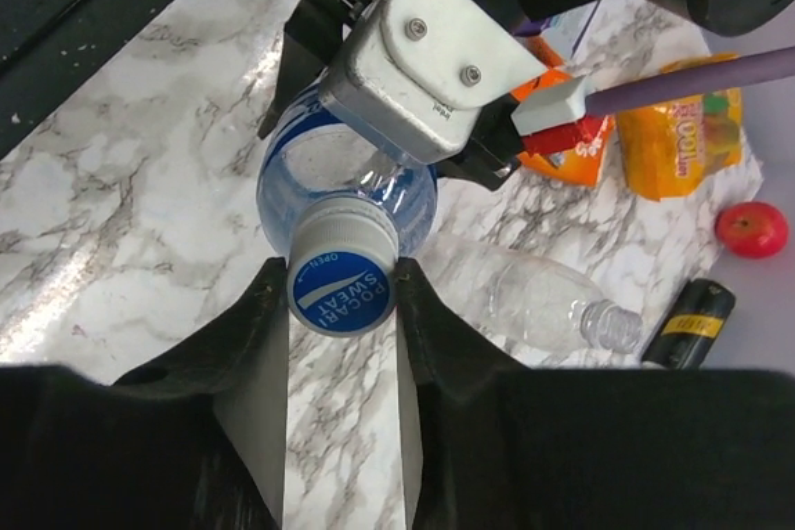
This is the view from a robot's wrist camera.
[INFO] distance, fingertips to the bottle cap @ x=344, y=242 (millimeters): 20
